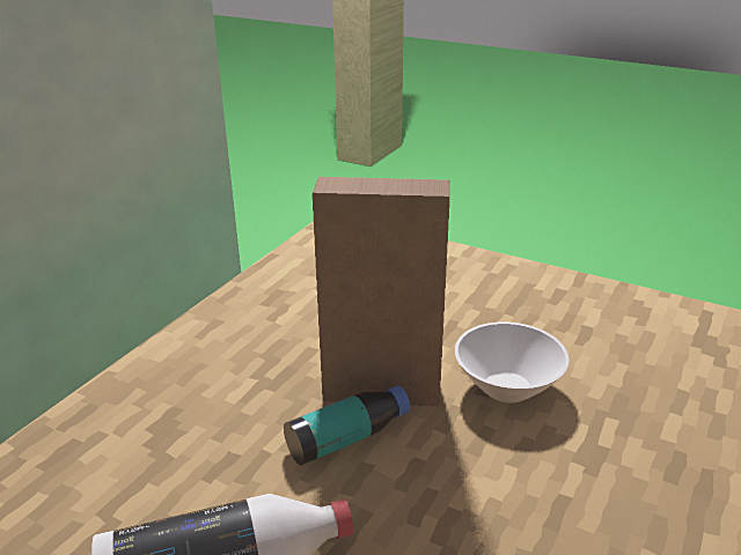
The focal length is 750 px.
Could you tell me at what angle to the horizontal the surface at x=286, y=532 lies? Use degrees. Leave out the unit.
48
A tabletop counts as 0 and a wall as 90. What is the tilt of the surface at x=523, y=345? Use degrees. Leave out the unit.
54
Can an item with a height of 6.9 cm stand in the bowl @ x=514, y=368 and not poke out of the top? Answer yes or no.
no
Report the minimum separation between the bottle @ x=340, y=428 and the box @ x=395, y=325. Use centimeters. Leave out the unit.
0.5
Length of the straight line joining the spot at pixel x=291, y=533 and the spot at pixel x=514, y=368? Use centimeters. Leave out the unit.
36.2
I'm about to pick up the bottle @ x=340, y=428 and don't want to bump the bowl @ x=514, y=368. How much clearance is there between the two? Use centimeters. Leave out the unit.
6.7
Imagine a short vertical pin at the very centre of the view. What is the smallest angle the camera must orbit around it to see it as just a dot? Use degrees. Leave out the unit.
60
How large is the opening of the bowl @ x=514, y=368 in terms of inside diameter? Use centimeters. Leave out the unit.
11.5
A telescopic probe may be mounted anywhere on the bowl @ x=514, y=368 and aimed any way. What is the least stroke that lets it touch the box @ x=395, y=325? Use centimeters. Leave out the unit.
1.5
